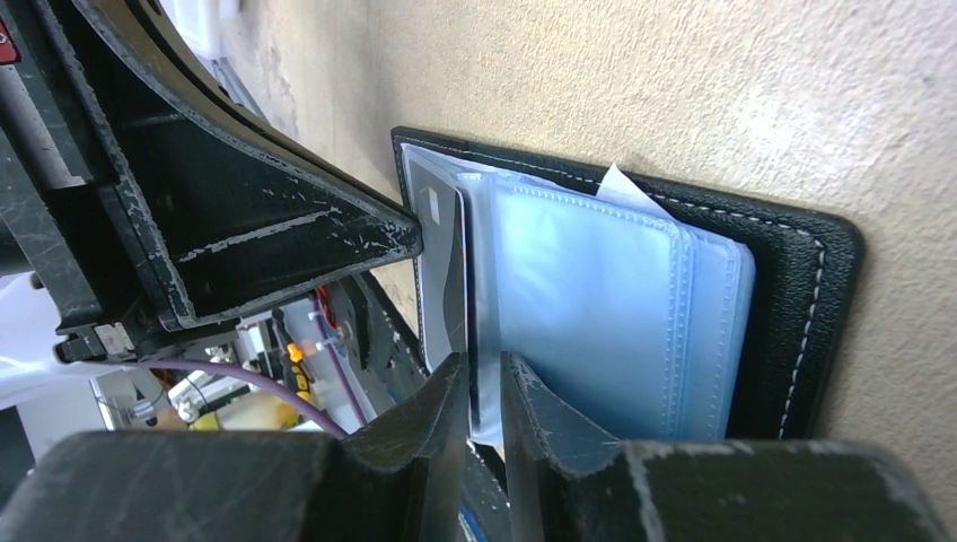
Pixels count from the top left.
(1) Can you tell me the distance from the gripper's fingers to the card holder near (806, 243) in millimetres? Reply in plain English.
Solution: Distance from the claw tips to the card holder near (806, 243) is estimated at 97 mm.
